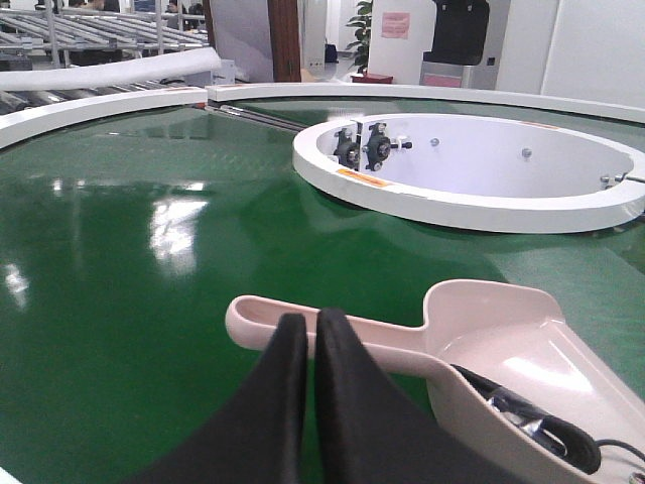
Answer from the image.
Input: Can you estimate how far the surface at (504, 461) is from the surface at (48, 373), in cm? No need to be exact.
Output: Around 30 cm.
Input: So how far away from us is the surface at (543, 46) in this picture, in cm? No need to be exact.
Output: Around 342 cm.
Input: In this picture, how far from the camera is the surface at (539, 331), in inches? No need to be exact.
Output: Around 16 in.
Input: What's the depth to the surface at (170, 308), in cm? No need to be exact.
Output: Around 43 cm.
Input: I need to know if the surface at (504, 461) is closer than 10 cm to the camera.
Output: No.
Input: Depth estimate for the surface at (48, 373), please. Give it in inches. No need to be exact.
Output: Around 14 in.
